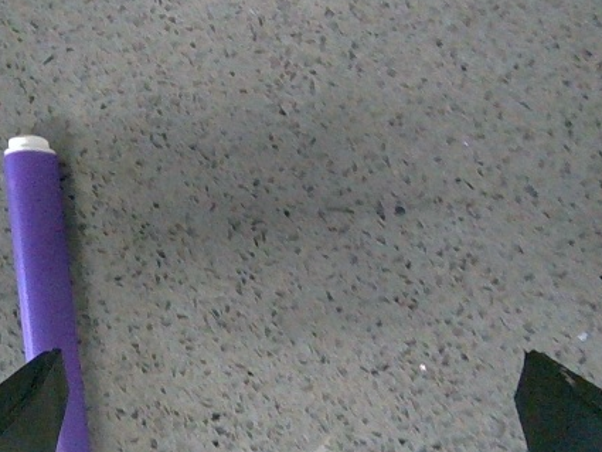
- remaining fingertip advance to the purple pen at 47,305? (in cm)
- Ignoring sideways offset, the purple pen at 47,305 is ahead of the fingertips along the gripper's axis by 5.5 centimetres.
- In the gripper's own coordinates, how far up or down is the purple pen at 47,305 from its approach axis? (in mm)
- The up/down offset of the purple pen at 47,305 from the tool axis, in gripper coordinates, is 24 millimetres down.
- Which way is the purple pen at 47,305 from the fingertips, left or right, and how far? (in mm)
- The left/right gap between the gripper fingers and the purple pen at 47,305 measures 62 millimetres to the left.
